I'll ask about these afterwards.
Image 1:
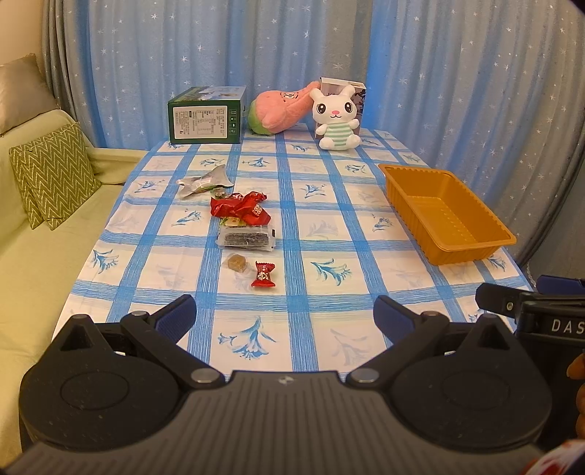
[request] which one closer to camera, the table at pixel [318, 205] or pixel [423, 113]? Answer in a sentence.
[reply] The table at pixel [318, 205] is in front.
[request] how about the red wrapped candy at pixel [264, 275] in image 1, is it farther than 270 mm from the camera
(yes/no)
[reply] yes
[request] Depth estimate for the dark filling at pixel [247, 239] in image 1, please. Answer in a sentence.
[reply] The camera is 400 mm from the dark filling at pixel [247, 239] in image 1.
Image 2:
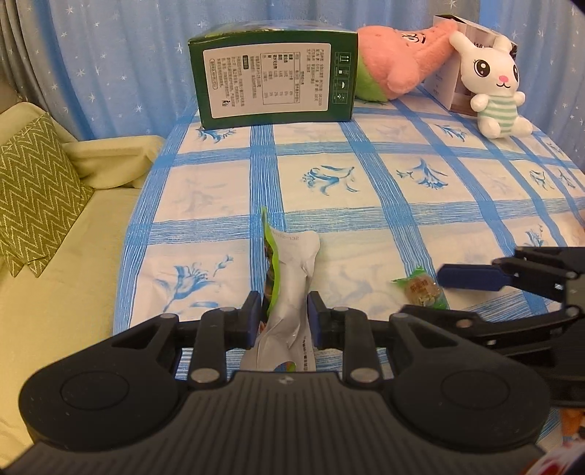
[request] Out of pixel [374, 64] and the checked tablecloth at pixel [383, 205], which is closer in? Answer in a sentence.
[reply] The checked tablecloth at pixel [383, 205] is in front.
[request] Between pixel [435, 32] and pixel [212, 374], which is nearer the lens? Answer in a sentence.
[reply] Pixel [212, 374] is closest.
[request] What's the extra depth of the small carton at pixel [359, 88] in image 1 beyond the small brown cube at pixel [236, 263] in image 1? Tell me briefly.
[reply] Roughly 316 mm farther from the camera.
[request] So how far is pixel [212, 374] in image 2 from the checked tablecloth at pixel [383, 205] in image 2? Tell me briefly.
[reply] 216 mm or so.
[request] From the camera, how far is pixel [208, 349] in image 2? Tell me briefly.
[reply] About 72 mm from the camera.
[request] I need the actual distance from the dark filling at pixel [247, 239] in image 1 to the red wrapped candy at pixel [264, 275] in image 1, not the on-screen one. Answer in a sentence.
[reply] The distance is about 71 mm.
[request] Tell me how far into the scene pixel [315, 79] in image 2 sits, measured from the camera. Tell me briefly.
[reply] Around 297 mm.
